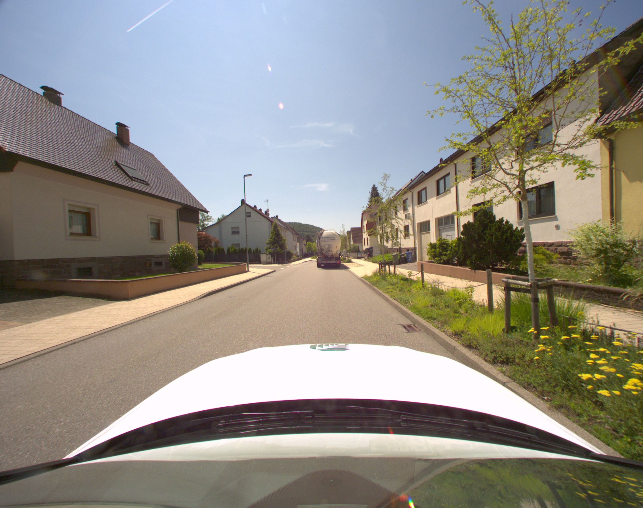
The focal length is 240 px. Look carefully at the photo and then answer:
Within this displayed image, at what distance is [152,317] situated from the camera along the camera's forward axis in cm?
620

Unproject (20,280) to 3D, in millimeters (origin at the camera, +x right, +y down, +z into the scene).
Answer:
(-10412, 949, 8213)

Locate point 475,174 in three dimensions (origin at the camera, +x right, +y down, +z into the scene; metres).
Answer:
(2.42, -1.26, 3.90)

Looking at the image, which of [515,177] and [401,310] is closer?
[515,177]

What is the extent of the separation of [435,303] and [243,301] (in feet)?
19.4

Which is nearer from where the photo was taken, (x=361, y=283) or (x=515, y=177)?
(x=515, y=177)

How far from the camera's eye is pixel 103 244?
11.3 m

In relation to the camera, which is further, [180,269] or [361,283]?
[180,269]

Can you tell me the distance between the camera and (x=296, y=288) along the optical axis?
10799 mm

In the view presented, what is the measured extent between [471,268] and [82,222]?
56.6 feet

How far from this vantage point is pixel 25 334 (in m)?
4.75

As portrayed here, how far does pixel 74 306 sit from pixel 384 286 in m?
10.0

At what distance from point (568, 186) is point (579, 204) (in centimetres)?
77

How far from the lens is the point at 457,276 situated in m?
10.9

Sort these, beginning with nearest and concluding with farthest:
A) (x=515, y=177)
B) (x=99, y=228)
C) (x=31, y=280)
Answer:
(x=515, y=177), (x=31, y=280), (x=99, y=228)

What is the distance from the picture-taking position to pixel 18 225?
826 cm

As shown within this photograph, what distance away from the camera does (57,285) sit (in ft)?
26.8

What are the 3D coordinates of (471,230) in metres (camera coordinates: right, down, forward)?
(5.79, -0.89, 9.56)

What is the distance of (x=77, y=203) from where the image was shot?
400 inches

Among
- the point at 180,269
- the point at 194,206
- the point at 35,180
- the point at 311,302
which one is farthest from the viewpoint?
the point at 194,206

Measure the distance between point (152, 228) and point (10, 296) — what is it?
27.6 ft

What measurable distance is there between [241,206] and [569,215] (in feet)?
137

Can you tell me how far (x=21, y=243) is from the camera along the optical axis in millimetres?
8337
